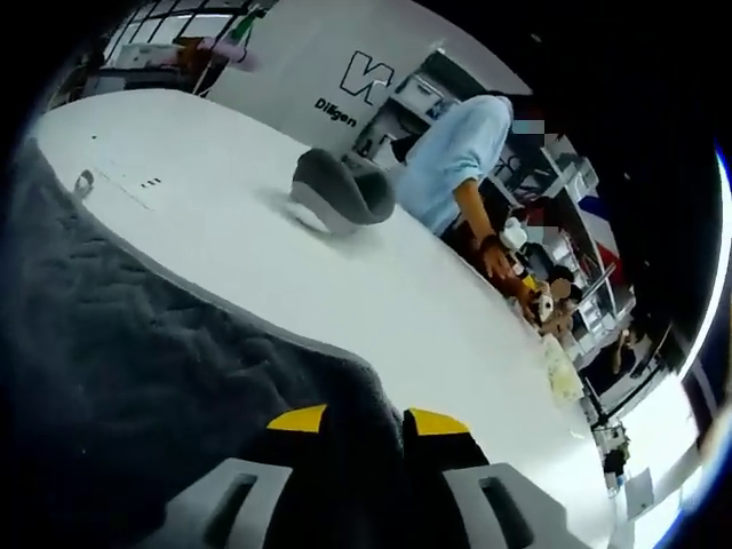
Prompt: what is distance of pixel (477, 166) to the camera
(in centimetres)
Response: 60.4 centimetres

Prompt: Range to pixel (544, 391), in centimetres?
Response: 43.7 centimetres

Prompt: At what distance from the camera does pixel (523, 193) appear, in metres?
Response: 2.078 metres

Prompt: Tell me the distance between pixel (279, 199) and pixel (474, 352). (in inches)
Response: 13.5 inches

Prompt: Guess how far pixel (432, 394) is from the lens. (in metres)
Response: 0.204 metres

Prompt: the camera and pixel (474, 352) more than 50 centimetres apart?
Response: Nope

